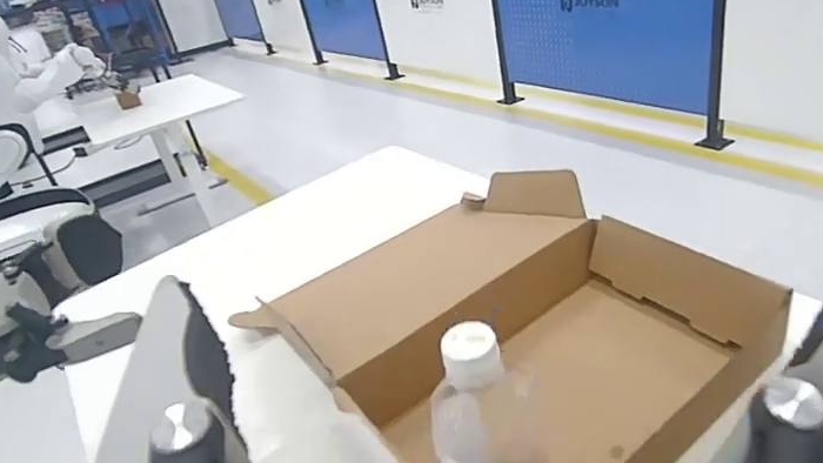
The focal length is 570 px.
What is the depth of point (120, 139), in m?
2.151
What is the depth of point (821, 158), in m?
2.334
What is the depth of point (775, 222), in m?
2.046
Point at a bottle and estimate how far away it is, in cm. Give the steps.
Position in the image: (484, 418)
Opposite edges: (435, 447), (540, 427)
Span in the image = sqrt((540 - 435)^2 + (447 - 427)^2) = 107 px
Actual span ≈ 6.0 cm
Depth = focal length * actual span / span in the image = 570 * 6.0 / 107 = 32.0 cm
